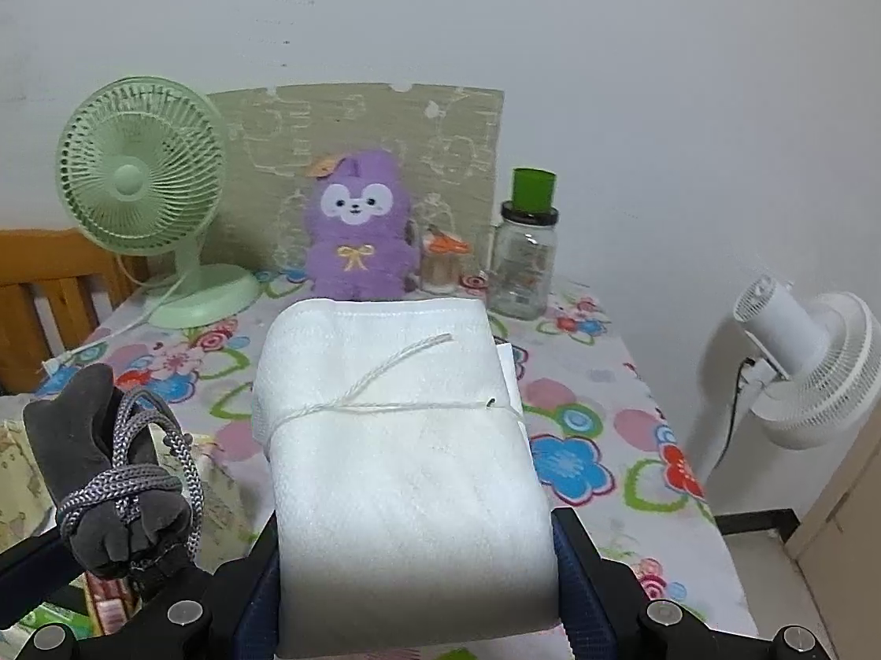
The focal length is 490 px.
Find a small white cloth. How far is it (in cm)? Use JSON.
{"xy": [412, 517], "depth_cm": 10.2}
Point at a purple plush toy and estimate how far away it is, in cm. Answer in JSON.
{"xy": [360, 254], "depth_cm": 57.2}
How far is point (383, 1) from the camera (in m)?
0.483
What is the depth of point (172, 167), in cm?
42.0
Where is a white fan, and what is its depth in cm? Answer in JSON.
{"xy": [815, 378], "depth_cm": 56.2}
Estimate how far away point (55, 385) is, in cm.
45.5
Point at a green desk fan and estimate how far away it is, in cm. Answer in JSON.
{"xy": [142, 176], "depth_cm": 40.8}
